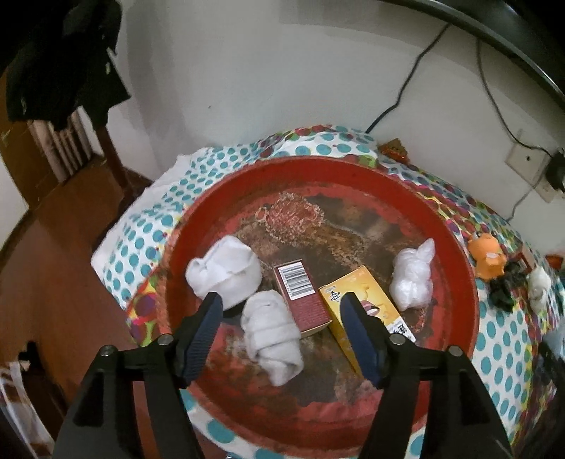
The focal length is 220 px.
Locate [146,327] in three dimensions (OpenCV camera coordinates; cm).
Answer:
(-13.1, 8.5, 16.9)

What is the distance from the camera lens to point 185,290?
0.184m

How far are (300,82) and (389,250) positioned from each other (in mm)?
378

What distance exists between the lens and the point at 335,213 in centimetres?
26.6

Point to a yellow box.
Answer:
(356, 293)

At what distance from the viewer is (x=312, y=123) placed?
16.96 inches

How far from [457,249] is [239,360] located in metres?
0.263

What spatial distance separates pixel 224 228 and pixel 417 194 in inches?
9.95

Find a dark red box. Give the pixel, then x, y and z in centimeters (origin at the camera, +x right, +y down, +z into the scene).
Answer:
(300, 296), at (1.5, 4.5, 16.8)

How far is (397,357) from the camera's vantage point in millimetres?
63

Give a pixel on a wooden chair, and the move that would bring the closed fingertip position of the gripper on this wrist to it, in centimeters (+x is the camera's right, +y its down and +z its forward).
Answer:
[111, 154], offset (-71.2, -39.1, 51.7)

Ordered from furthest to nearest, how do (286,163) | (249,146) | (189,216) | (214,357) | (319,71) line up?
(249,146) → (319,71) → (286,163) → (189,216) → (214,357)

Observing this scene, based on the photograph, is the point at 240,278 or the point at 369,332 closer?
the point at 369,332

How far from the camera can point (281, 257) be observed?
0.736 feet

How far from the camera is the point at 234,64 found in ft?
1.285

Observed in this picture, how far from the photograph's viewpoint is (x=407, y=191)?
0.828 ft

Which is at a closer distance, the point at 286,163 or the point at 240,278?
the point at 240,278

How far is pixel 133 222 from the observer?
0.387 metres

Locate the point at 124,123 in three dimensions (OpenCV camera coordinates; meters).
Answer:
(-0.852, -0.633, 0.821)

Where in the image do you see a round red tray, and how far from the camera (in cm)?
[455, 254], 19.8 cm

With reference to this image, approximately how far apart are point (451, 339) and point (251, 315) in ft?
0.679
